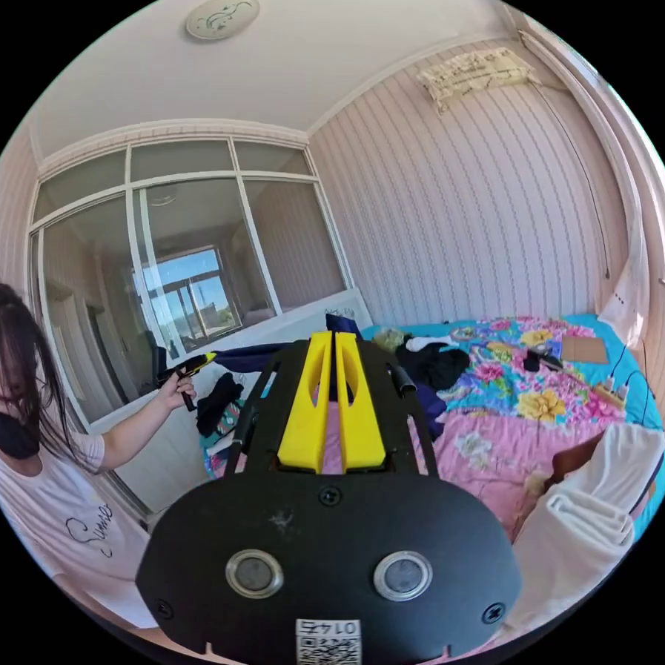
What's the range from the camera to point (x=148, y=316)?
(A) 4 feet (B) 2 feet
(A) 4 feet
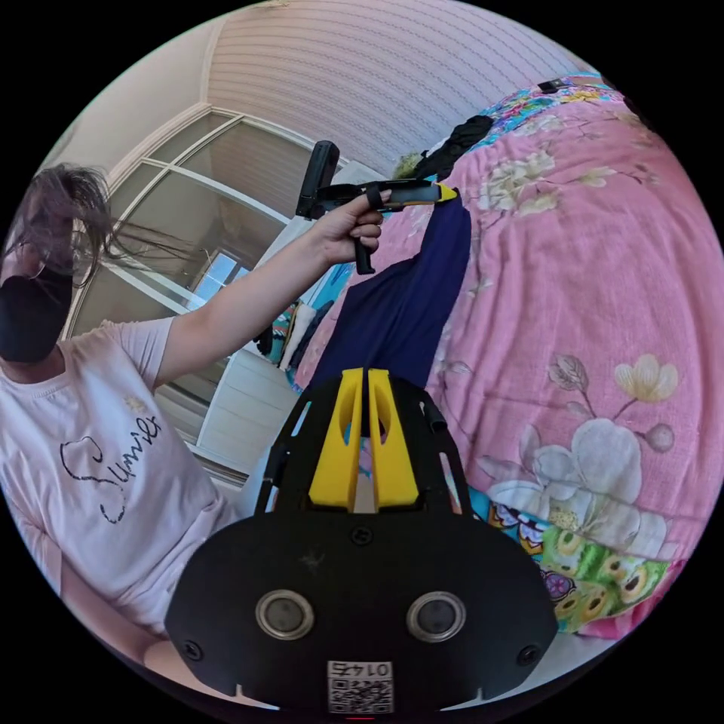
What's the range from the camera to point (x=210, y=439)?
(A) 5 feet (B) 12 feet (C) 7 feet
(A) 5 feet
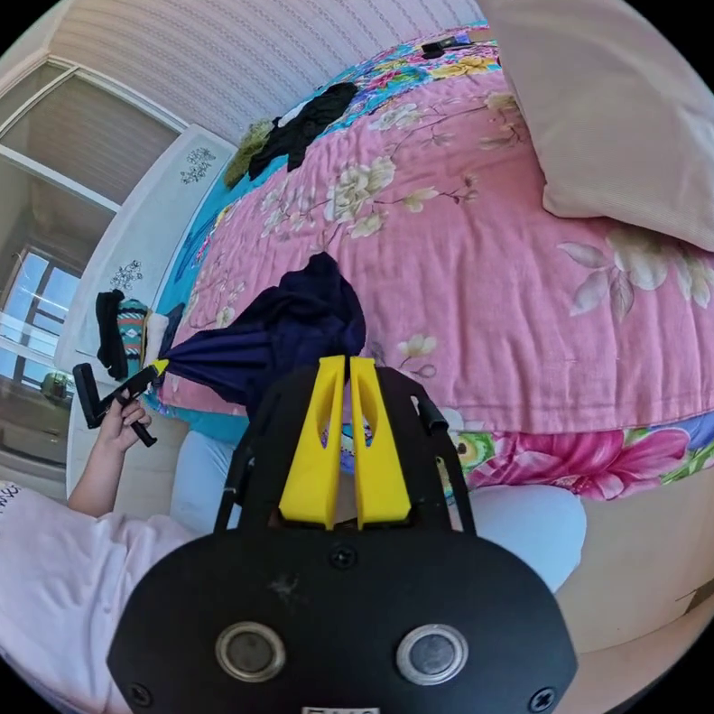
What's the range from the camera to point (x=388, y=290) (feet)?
1 foot
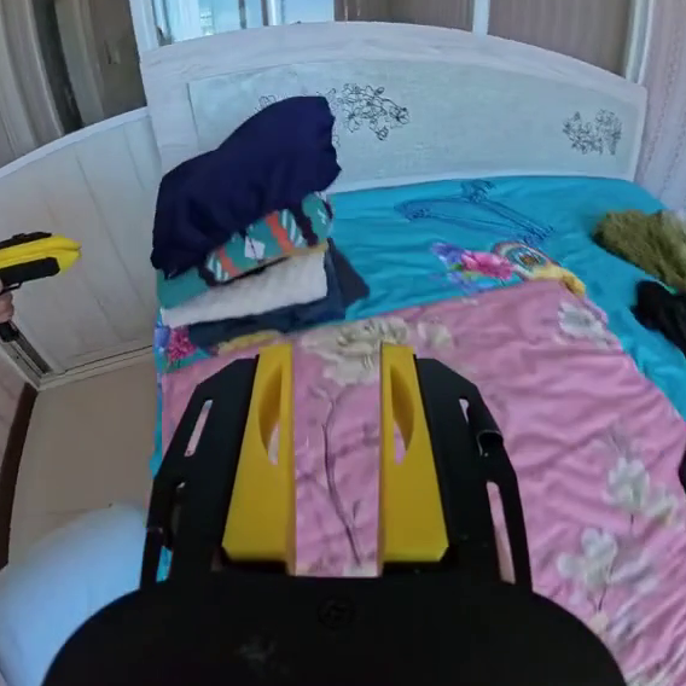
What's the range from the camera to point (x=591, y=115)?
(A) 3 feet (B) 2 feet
(A) 3 feet
